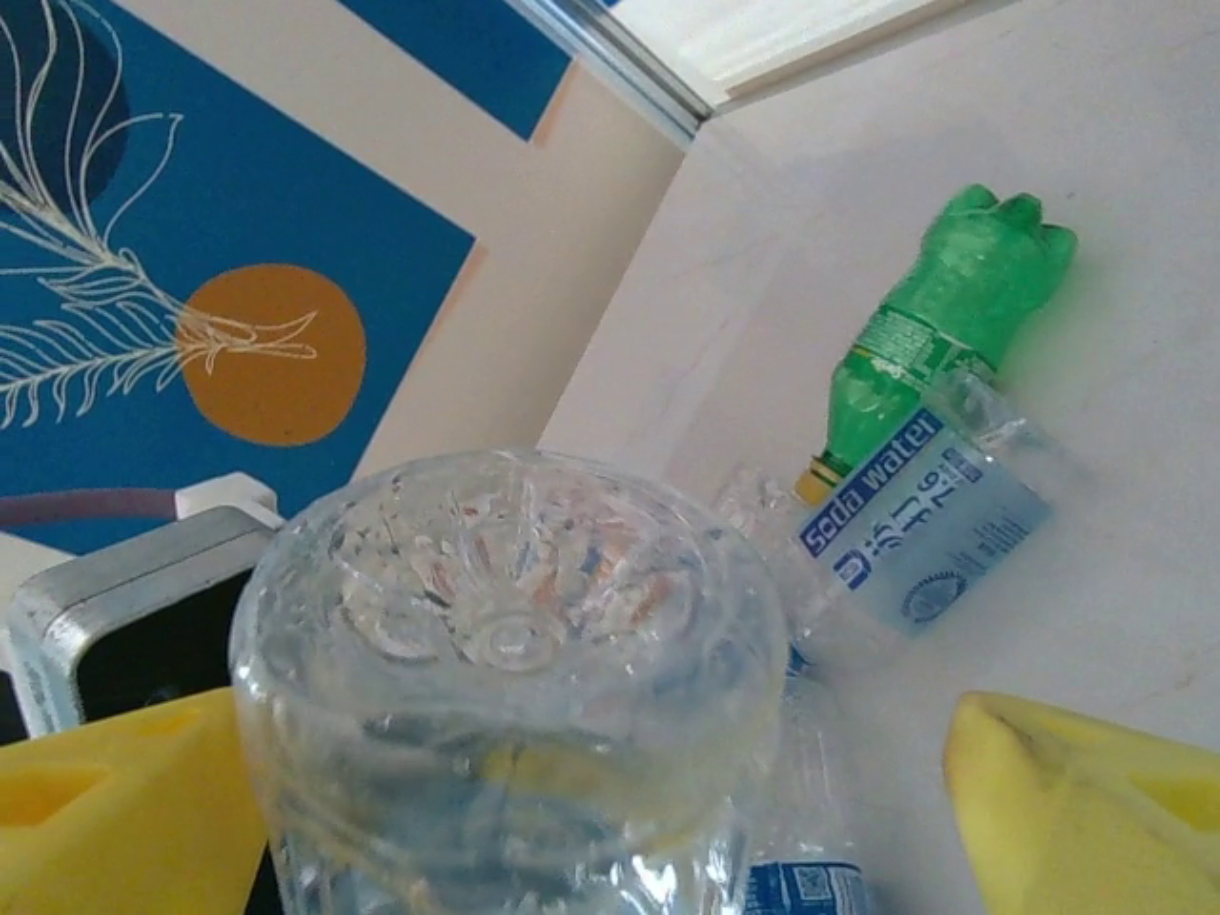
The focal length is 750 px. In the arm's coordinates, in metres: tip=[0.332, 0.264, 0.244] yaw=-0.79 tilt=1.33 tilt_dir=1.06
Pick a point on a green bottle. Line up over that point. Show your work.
Green bottle: pixel (994, 265)
Going straight down, the gripper lands: below the image
Offset right in the image ~ 0.039 m
Offset up in the image ~ 0.236 m
Image right, in the arm's axes = (cos(yaw), sin(yaw)) = (cos(-0.79), sin(-0.79)) = (0.704, -0.710)
Image up, in the arm's axes = (-sin(yaw), cos(yaw)) = (0.710, 0.704)
Move = offset right * image right + offset up * image up = 0.039 * (0.704, -0.710) + 0.236 * (0.710, 0.704) = (0.195, 0.138) m
New position = tip + move = (0.332, 0.264) + (0.195, 0.138) = (0.527, 0.402) m
Length of the move = sqrt(0.195**2 + 0.138**2) = 0.239 m
Already lined up (within 0.02 m)? 0.239 >= 0.02, so no
